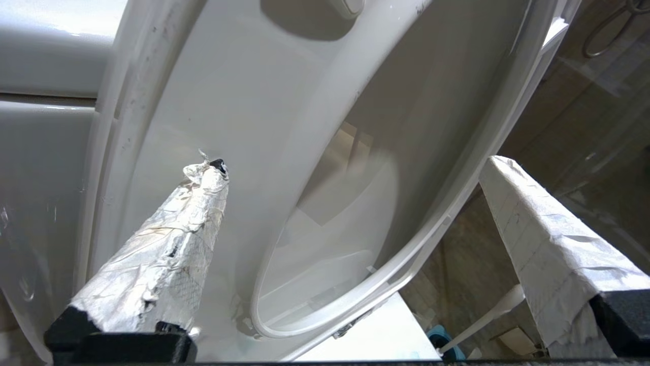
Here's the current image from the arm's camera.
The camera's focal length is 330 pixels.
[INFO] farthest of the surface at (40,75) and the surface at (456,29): the surface at (456,29)
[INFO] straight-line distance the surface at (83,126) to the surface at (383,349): 44 cm
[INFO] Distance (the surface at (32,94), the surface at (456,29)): 23 cm
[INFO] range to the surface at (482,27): 22 cm
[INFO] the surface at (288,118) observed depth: 14 cm
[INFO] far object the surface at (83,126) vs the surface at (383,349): the surface at (383,349)
